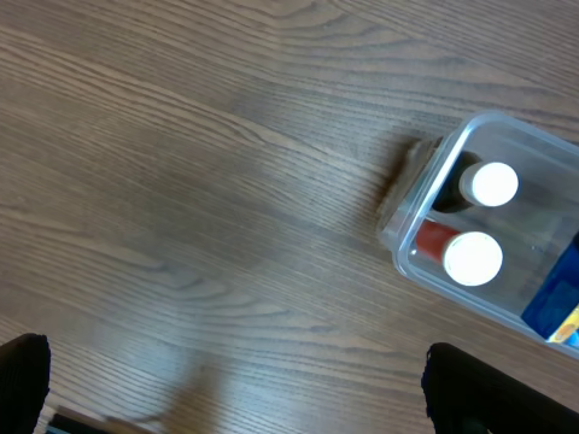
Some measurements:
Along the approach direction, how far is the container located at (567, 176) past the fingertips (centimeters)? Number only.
24.7

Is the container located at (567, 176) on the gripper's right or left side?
right

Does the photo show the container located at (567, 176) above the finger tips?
yes

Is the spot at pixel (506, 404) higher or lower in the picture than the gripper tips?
lower

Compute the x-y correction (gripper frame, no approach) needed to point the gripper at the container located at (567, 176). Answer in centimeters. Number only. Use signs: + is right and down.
28.7, 4.3

